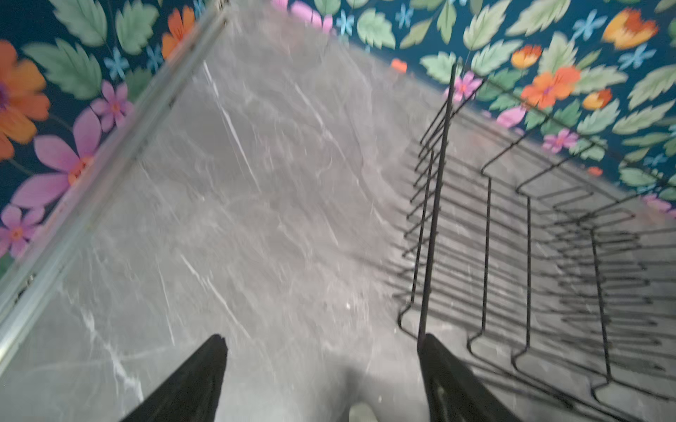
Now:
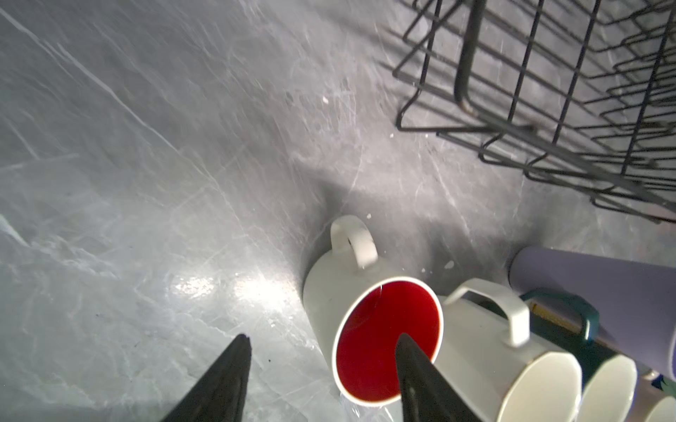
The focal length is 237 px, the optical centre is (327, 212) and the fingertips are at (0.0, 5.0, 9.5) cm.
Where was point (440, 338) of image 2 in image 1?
out of view
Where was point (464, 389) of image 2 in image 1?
out of view
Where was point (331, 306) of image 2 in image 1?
out of view
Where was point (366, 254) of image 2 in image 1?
out of view
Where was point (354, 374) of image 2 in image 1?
out of view
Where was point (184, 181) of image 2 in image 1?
[251, 362]
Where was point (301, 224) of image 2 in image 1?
[326, 403]
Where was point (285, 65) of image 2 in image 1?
[324, 285]
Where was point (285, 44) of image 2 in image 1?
[325, 273]
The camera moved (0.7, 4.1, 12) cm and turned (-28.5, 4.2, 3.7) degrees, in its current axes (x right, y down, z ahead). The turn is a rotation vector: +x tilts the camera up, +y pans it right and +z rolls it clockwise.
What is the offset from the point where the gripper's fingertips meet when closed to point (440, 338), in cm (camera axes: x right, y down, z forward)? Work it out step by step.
In image 1: out of view, so can't triangulate
Depth ≈ 16.1 cm
Right of the camera ≈ 7.8 cm
Down from the camera ≈ 8.1 cm
From the fingertips = (right, down, depth) − fingertips = (7.8, 8.1, 16.1) − (0.0, 5.0, 9.5) = (7.8, 3.1, 6.6) cm
Would closing now pinch that exact spot? no
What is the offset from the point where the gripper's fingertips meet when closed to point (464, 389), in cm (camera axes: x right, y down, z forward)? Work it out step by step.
In image 1: out of view, so can't triangulate
Depth ≈ 17.2 cm
Right of the camera ≈ 10.1 cm
Down from the camera ≈ 12.1 cm
From the fingertips = (right, down, depth) − fingertips = (10.1, 12.1, 17.2) − (0.0, 5.0, 9.5) = (10.1, 7.1, 7.7) cm
Would closing now pinch that exact spot? no
